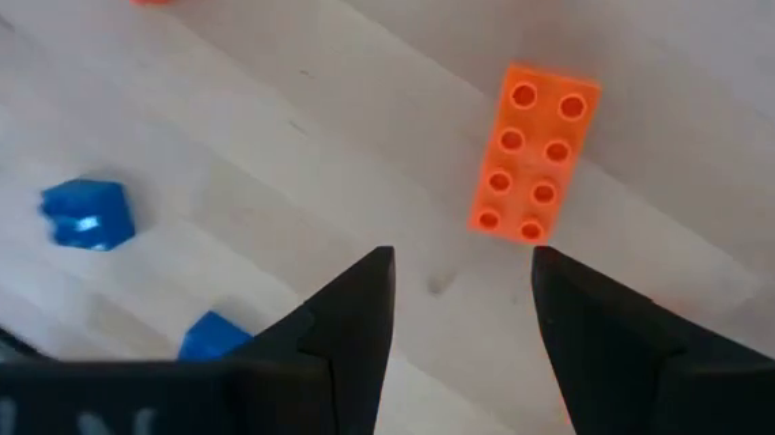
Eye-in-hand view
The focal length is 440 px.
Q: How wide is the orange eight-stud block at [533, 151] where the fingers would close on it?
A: About 31 mm, judging by the image.
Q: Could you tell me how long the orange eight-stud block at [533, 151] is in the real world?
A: It measures roughly 64 mm.
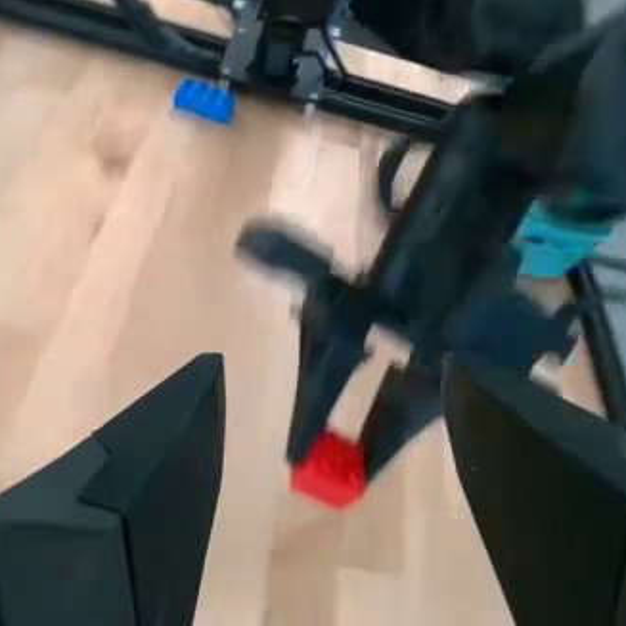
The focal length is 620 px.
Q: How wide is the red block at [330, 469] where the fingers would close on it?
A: About 34 mm, judging by the image.
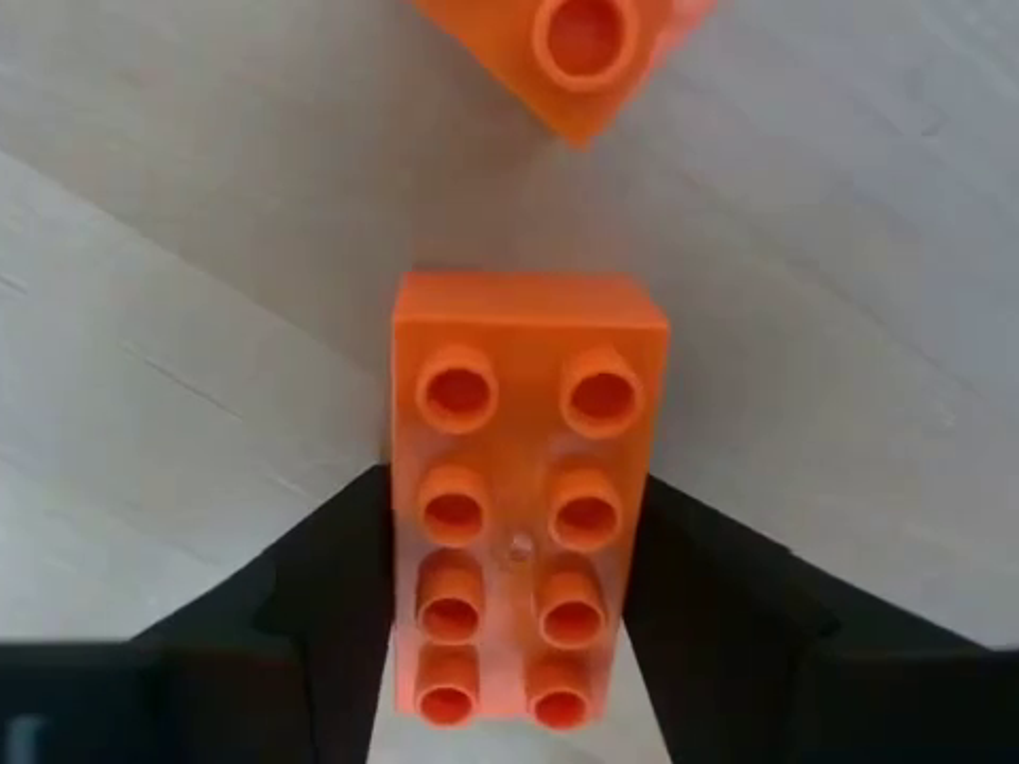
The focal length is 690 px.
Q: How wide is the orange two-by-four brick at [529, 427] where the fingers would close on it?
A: About 31 mm, judging by the image.
